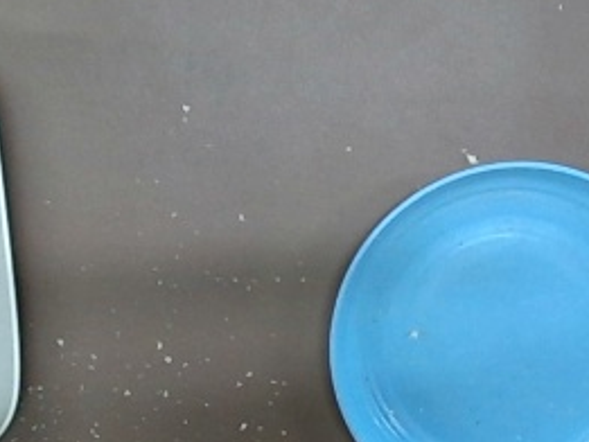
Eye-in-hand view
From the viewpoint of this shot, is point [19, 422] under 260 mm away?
No
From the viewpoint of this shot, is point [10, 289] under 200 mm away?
No
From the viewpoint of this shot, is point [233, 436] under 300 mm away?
No
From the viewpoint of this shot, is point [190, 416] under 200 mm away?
No
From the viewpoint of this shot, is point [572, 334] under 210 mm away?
No
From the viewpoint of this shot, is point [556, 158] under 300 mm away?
No
